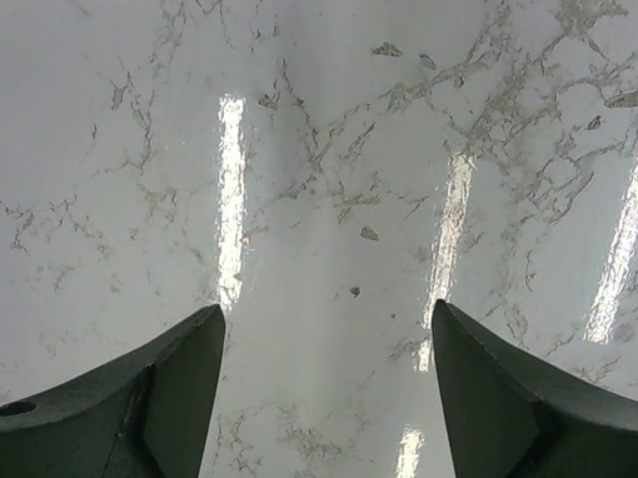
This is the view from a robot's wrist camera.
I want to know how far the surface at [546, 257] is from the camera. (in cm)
26.7
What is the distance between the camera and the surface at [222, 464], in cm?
30.9
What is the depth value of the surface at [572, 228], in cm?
26.2
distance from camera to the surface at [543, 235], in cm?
26.4
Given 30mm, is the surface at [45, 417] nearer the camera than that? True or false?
false
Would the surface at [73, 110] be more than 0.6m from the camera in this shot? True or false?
false
